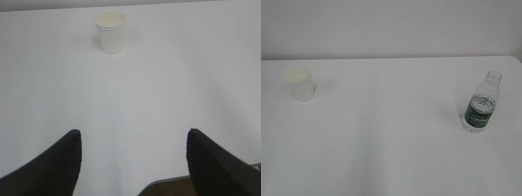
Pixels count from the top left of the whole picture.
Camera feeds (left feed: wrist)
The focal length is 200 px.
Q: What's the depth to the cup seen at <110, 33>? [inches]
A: It's roughly 18 inches from the lens.
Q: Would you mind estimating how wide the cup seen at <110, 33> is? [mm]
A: It measures about 62 millimetres.
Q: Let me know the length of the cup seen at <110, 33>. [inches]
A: Estimated 4 inches.
